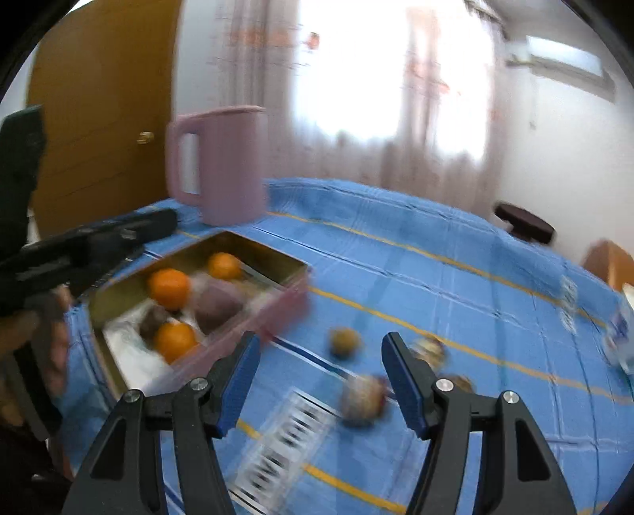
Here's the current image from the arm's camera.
**Does moving the blurred reddish fruit at (362, 400) a short way to the left in the image take it farther from the pink kettle?**
No

**If you flipped this picture across its horizontal axis, on which side of the blurred reddish fruit at (362, 400) would the purple fruit at (218, 305) be: left or right?**
Left

**If the pink kettle were moved halfway toward the small brown fruit at (344, 343), would it then be right of the small brown fruit at (344, 343) in the camera's view?**
No

**Would a small pan to the left move the purple fruit at (218, 305) closer to the edge of the picture?**
No

